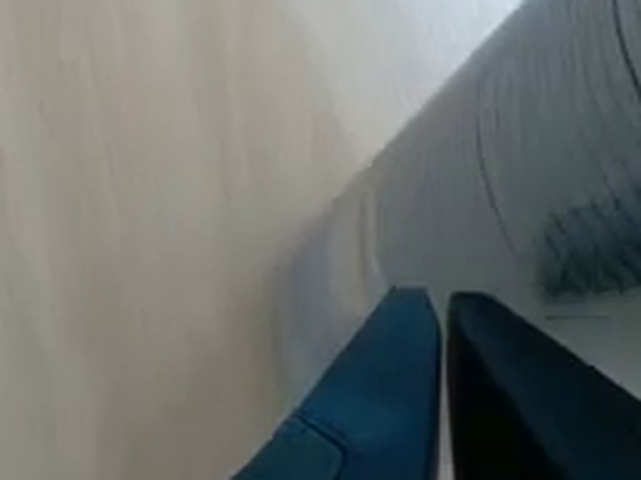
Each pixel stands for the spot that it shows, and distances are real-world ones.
### distance the spot at column 57, row 32 and the spot at column 617, row 305
A rough figure will do.
About 122 millimetres.

### distance the spot at column 122, row 267 and the spot at column 360, row 128
A rough figure will do.
About 57 millimetres.

### distance the spot at column 283, row 407 and the spot at column 608, row 100
A rough figure will do.
About 97 millimetres.

### Tell which is farther away: the spot at column 360, row 128 or the spot at column 608, row 100.
The spot at column 360, row 128.

### Let me know how far beyond the spot at column 459, row 397 the spot at column 57, row 32 sits along the viewing direction. A rough figure will do.
About 90 millimetres.

### From where this photo was taken, how far away is the spot at column 617, row 305? A rough figure will do.
About 101 millimetres.

### From the camera, how far is the spot at column 283, row 407? A rough figure will do.
About 173 millimetres.

